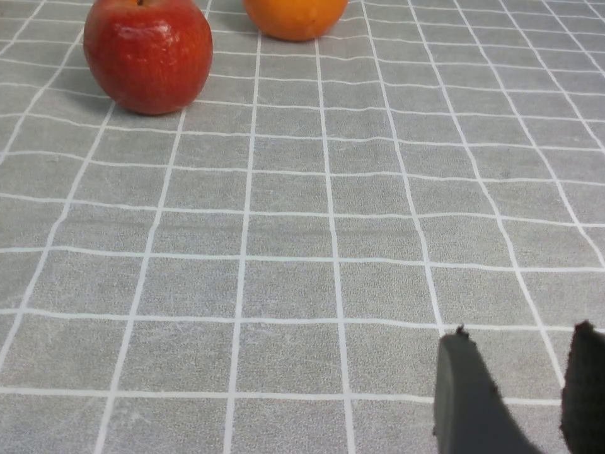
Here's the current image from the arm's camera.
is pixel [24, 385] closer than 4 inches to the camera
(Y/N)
N.

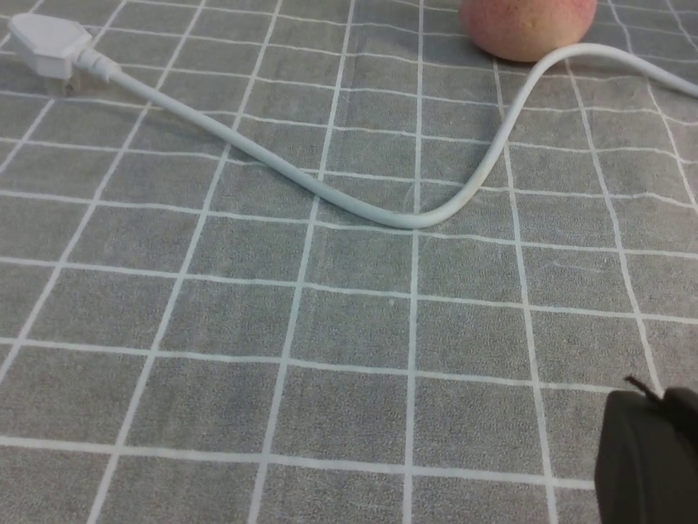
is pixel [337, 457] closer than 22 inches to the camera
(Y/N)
Y.

